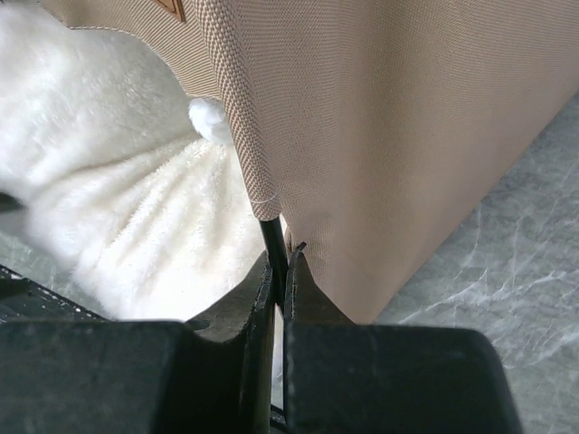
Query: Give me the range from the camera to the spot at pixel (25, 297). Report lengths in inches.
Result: The depth is 17.8 inches.
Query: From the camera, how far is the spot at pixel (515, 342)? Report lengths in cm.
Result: Looks like 32.6 centimeters.
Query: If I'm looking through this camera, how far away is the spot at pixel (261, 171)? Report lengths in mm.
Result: It's roughly 108 millimeters from the lens.
